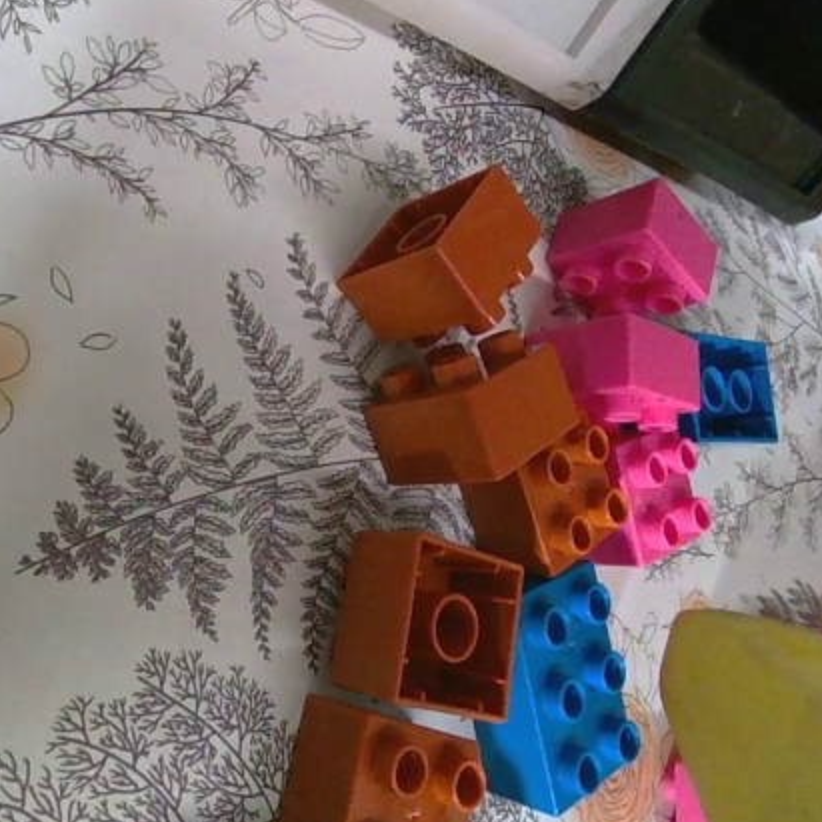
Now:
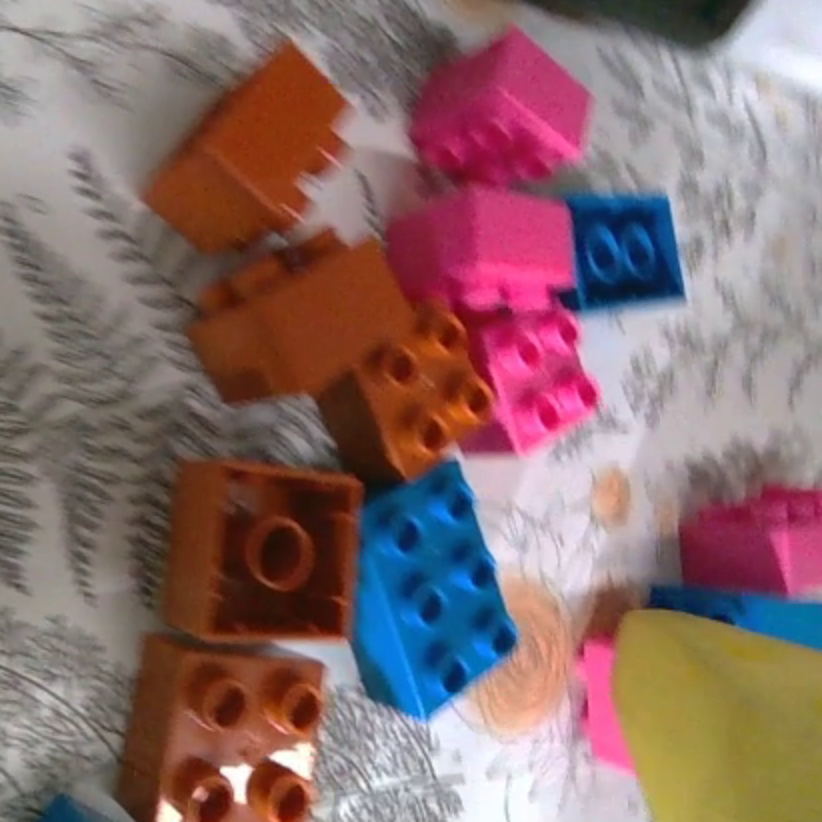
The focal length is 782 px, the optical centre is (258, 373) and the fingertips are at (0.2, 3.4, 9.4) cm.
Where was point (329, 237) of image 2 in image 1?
[513, 341]
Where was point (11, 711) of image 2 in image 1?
[192, 755]
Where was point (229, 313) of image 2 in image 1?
[415, 398]
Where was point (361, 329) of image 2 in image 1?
[540, 427]
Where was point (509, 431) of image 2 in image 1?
[633, 542]
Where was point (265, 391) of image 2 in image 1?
[445, 474]
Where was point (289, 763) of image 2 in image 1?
out of view
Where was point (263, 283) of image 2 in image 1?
[459, 374]
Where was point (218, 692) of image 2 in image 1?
[401, 756]
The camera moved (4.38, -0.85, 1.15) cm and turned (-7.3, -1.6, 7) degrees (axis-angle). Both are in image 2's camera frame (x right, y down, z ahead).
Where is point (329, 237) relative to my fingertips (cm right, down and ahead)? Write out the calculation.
Same point in image 1: (513, 341)
Lens distortion: small
Without the rotation = (513, 341) rotated by (7.3, 1.6, -7) degrees = (530, 206)
Parallax in x = 530 - 329 = 201 px
Pixels from centre = 530 - 258 = 272 px
Depth = (focal length * move right - pixels from centre * move ahead) / parallax = (782 * 4.38 - 272 * 1.15) / 201 = (3425.16 - 312.8) / 201 = 3112.36 / 201 = 15.5 cm
Right of the camera = (x - centre x) * depth / focal length = (329 - 258) * 15.5 / 782 = 1.4 cm
Down from the camera = (y - centre y) * depth / focal length = (237 - 373) * 15.5 / 782 = -2.7 cm
From the fingertips = (right, down, depth) - fingertips = (1.4, -2.7, 15.5) - (0.2, 3.4, 9.4) = (1.2, -6.1, 6.1) cm
Between the fingers? no
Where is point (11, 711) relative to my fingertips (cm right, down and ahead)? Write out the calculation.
Same point in image 1: (192, 755)
Lens distortion: small
Without the rotation = (192, 755) rotated by (7.3, 1.6, -7) degrees = (255, 642)
Parallax in x = 255 - 11 = 244 px
Pixels from centre = 255 - 258 = -3 px
Depth = (focal length * move right - pixels from centre * move ahead) / parallax = (782 * 4.38 - (-3) * 1.15) / 244 = (3425.16 - (-3.45)) / 244 = 3428.61 / 244 = 14.1 cm
Right of the camera = (x - centre x) * depth / focal length = (11 - 258) * 14.1 / 782 = -4.5 cm
Down from the camera = (y - centre y) * depth / focal length = (711 - 373) * 14.1 / 782 = 6.1 cm
From the fingertips = (right, down, depth) - fingertips = (-4.5, 6.1, 14.1) - (0.2, 3.4, 9.4) = (-4.7, 2.7, 4.7) cm
Between the fingers? no
